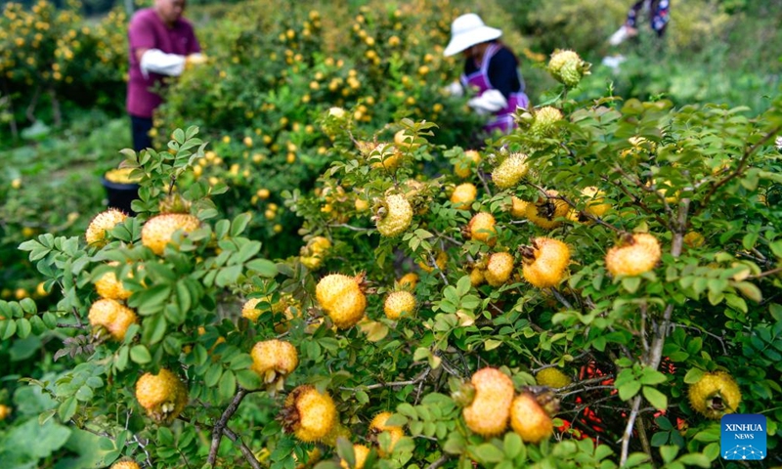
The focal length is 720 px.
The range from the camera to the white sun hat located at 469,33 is 14.3ft.
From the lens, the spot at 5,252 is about 13.8ft away.
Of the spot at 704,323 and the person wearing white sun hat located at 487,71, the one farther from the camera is the person wearing white sun hat located at 487,71.
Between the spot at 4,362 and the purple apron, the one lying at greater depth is the purple apron.
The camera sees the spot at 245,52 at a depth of 14.4ft.
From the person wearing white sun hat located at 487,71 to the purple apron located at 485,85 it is 0.3ft.
